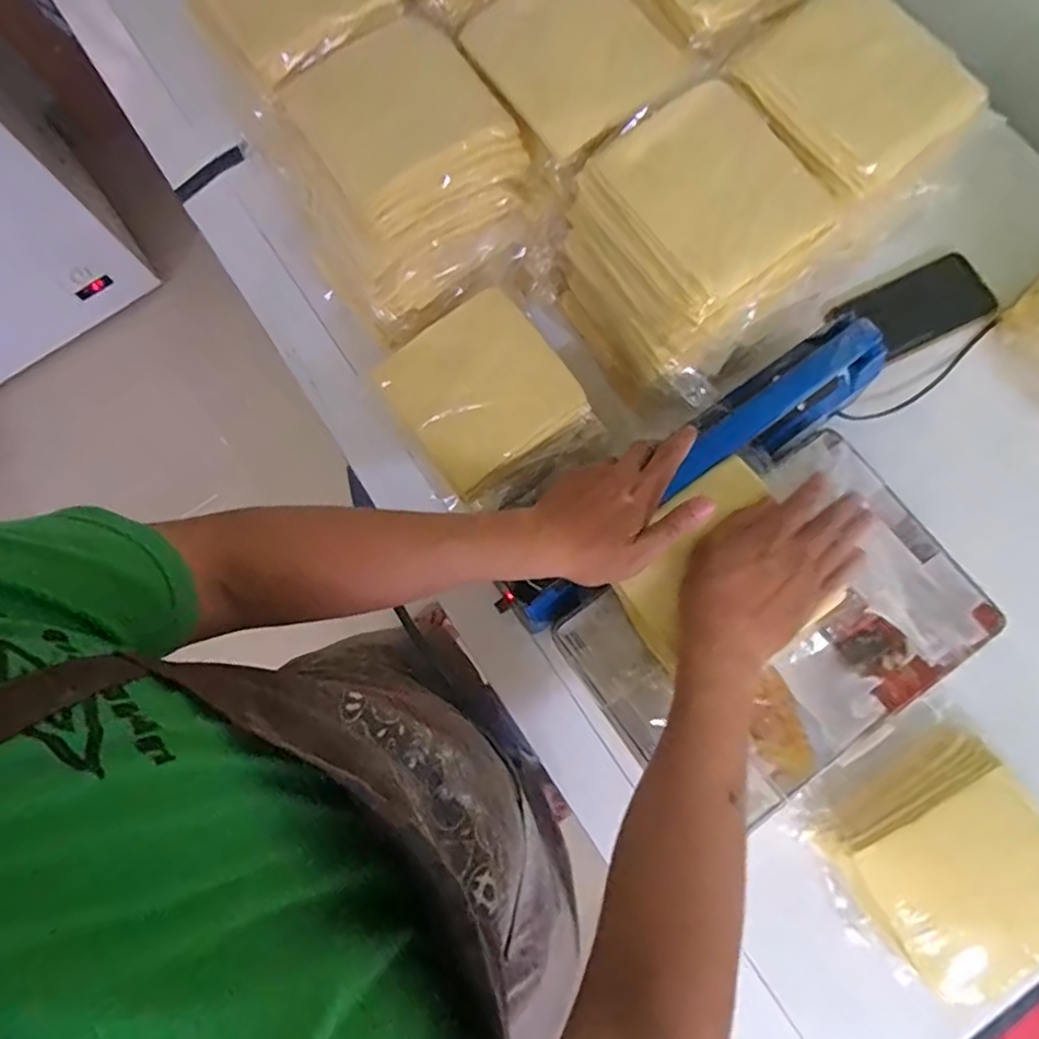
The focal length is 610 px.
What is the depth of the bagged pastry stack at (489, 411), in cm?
53.0
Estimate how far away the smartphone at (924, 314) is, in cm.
62.6
